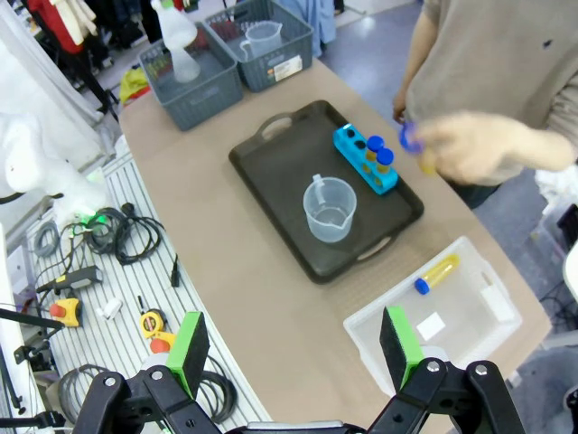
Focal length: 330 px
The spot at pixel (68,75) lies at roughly 232 cm from the camera.
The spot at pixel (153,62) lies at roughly 88 cm from the camera.
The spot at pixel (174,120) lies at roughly 79 cm from the camera.
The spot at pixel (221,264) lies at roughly 69 cm from the camera.
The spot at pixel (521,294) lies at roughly 57 cm from the camera.
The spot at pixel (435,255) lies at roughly 64 cm from the camera.
